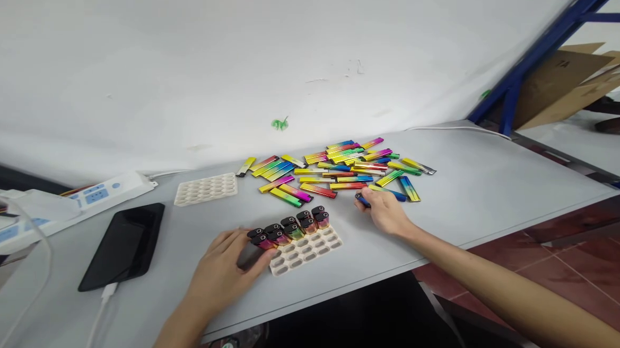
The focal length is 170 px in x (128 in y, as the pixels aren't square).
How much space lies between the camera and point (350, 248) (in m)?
0.269

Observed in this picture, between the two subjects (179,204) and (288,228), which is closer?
(288,228)

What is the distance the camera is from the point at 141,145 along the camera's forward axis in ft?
1.300

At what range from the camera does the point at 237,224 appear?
0.331 metres

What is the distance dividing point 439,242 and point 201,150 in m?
0.516

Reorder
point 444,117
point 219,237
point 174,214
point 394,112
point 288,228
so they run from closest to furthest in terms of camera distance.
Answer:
point 288,228
point 219,237
point 174,214
point 394,112
point 444,117

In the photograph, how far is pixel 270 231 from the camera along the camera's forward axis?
23.3 centimetres

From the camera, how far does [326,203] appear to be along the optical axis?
34.3 cm

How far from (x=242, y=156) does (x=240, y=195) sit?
0.474 ft

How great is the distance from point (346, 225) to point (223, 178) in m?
0.304

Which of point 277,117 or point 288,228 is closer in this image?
point 288,228

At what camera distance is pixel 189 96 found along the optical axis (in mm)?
336

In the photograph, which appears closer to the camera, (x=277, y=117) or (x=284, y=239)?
(x=284, y=239)

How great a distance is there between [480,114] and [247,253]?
0.831 metres

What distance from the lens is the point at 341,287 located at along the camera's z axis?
239 mm

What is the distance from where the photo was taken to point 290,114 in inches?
15.00

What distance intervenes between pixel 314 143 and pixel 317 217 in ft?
0.969

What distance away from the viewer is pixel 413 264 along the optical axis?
249 mm

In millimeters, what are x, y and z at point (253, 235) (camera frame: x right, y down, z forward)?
(-73, 108, 232)

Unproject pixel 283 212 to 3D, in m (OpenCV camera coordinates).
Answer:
(-0.050, 0.099, 0.333)

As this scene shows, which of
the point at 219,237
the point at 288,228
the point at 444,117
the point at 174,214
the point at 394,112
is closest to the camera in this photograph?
the point at 288,228

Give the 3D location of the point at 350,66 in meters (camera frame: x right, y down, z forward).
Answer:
(0.076, -0.269, 0.313)

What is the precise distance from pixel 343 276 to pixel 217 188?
1.066 ft
